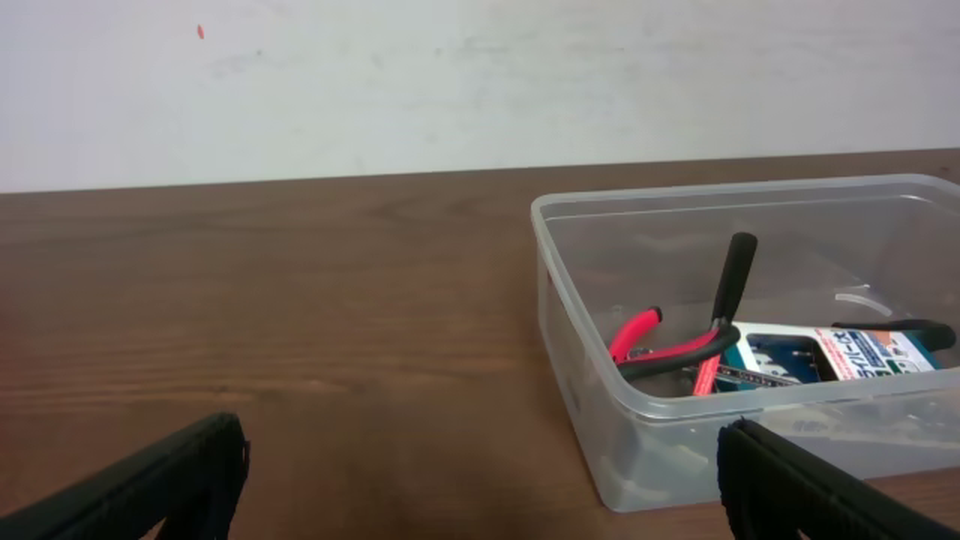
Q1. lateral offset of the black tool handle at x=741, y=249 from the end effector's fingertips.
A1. For the black tool handle at x=741, y=249: 18.1 centimetres right.

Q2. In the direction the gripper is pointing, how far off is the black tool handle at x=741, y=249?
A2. Approximately 24.1 centimetres.

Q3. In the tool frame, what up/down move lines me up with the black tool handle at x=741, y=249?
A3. The up/down offset of the black tool handle at x=741, y=249 from the tool axis, in gripper coordinates, is 6.4 centimetres down.

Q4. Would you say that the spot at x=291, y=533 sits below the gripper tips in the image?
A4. Yes.

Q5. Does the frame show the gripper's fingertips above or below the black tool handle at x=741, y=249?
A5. The gripper's fingertips appear below the black tool handle at x=741, y=249 in the frame.

